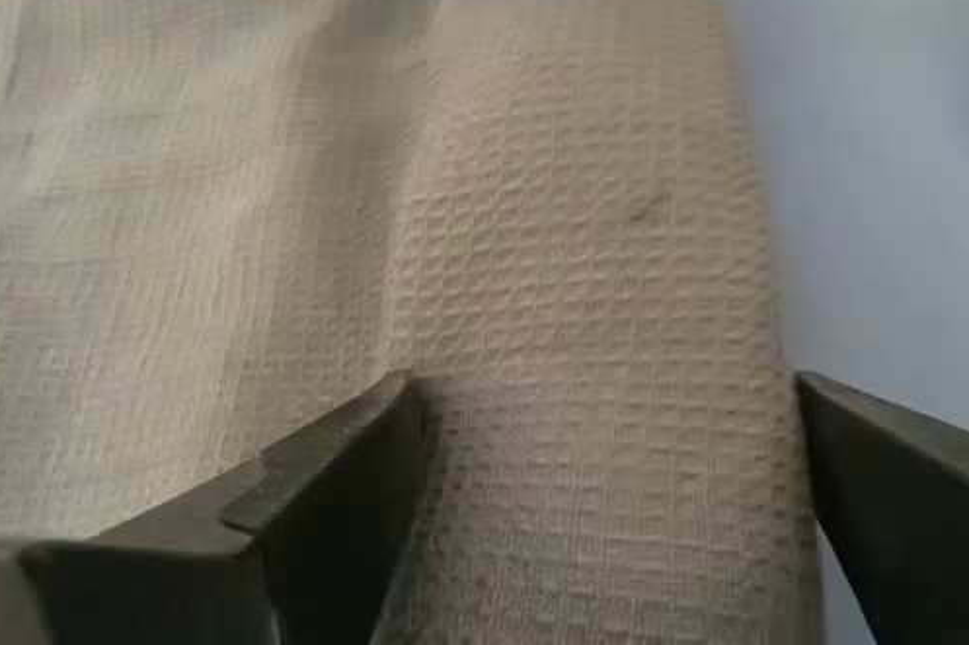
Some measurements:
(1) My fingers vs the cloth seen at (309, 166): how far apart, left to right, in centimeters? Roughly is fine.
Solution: My estimate is 7 centimeters left.
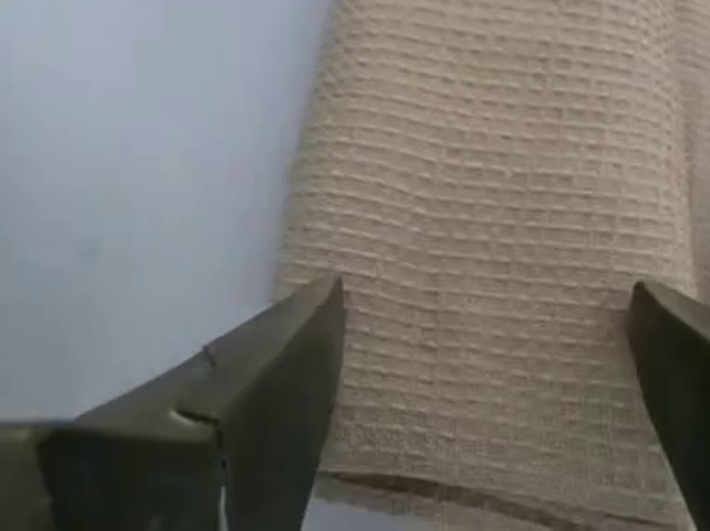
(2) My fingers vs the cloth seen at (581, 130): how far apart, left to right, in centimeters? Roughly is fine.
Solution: My estimate is 2 centimeters right.
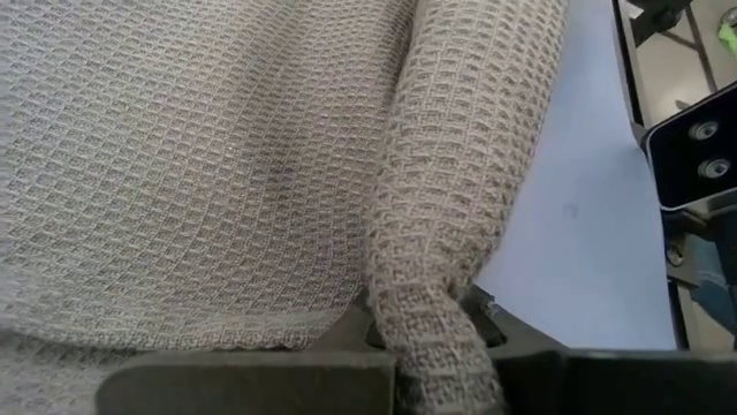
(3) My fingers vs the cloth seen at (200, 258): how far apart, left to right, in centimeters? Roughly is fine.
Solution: My estimate is 6 centimeters left.
